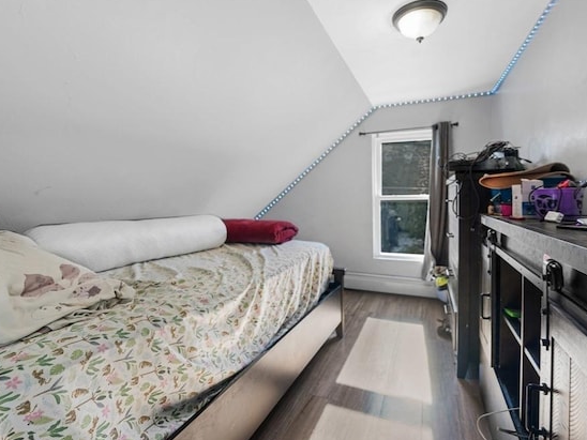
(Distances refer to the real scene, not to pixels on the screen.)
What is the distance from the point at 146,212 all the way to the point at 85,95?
1062 mm

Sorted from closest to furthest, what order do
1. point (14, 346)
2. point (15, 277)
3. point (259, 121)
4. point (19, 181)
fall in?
point (14, 346)
point (15, 277)
point (19, 181)
point (259, 121)

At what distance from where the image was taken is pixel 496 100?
9.00 ft

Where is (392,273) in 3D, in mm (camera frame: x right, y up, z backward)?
(1137, -614, -3489)

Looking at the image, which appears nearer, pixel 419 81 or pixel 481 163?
pixel 481 163

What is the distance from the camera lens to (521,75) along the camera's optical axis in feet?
6.75

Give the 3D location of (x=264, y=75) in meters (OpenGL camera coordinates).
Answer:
(-0.18, 0.86, -1.83)

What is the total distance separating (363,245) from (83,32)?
3121 millimetres

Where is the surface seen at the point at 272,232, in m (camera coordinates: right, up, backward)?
(-0.16, -0.10, -2.39)

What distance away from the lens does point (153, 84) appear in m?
1.45

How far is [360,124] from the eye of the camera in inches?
137

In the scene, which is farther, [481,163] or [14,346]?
[481,163]

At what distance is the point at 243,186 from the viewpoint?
298 centimetres

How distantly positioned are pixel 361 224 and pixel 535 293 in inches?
102

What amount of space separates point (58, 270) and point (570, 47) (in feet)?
7.53

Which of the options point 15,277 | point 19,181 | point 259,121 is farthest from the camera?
point 259,121

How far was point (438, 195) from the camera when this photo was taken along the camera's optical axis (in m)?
3.12

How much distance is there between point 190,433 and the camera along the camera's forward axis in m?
0.95

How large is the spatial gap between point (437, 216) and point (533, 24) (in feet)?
5.81

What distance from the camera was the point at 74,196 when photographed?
1695mm

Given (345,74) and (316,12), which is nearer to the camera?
(316,12)

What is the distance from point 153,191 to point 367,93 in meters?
2.13

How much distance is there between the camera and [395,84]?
2.67 m
